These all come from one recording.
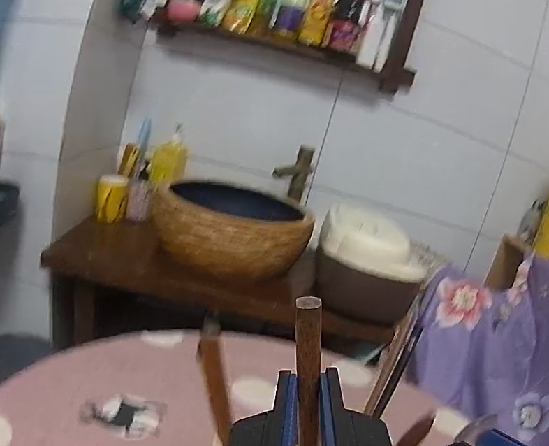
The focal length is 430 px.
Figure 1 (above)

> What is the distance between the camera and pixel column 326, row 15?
106.0 centimetres
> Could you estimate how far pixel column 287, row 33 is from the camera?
107.7 centimetres
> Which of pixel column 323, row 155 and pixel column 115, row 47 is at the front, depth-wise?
Pixel column 115, row 47
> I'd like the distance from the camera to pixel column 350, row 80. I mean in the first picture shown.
119.4 centimetres
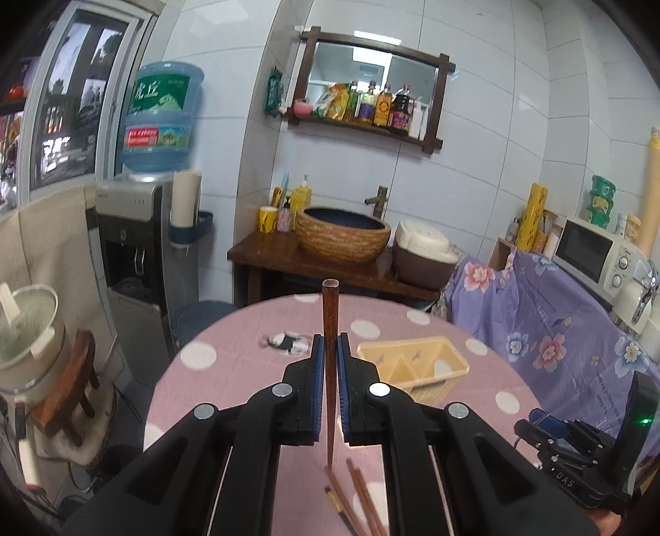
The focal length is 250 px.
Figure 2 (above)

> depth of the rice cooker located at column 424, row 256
78.6 centimetres
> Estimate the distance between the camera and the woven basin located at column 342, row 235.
83.9 centimetres
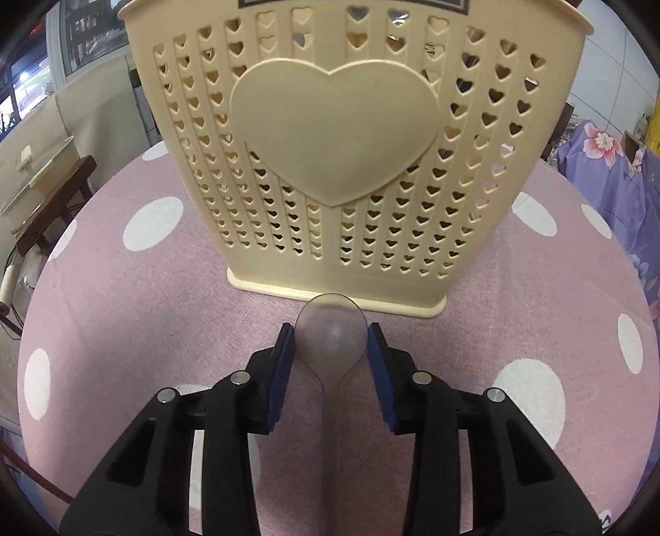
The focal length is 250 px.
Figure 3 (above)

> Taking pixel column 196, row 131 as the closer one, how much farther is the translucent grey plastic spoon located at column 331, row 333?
5.7 centimetres
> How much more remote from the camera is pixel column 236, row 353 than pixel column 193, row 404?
5.5 centimetres
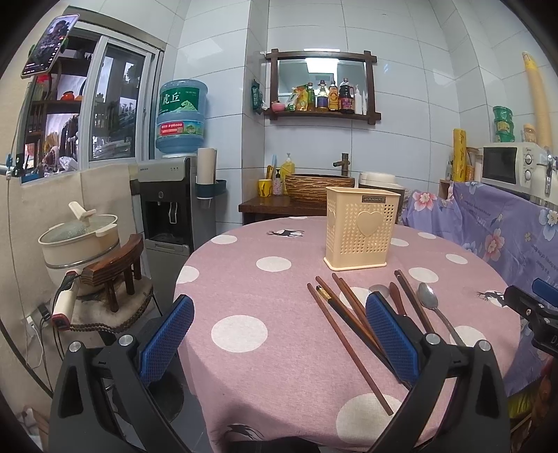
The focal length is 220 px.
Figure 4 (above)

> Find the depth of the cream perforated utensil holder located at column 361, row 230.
38.0 centimetres
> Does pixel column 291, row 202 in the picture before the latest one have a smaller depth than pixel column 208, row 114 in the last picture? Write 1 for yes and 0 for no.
1
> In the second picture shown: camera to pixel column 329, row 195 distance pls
120.0 centimetres
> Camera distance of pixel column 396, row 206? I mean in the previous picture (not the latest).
8.2 centimetres
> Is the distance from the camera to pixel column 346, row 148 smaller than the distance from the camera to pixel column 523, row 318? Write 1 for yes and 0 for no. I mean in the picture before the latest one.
1
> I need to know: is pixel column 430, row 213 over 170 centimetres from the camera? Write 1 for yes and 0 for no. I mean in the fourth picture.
0
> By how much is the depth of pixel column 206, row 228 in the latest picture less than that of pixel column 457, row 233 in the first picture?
23.8 centimetres
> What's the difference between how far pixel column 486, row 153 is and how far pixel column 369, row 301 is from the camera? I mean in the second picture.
31.6 centimetres
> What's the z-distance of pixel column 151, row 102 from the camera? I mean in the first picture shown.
119.7 centimetres
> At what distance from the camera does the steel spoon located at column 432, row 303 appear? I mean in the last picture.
26.3 centimetres
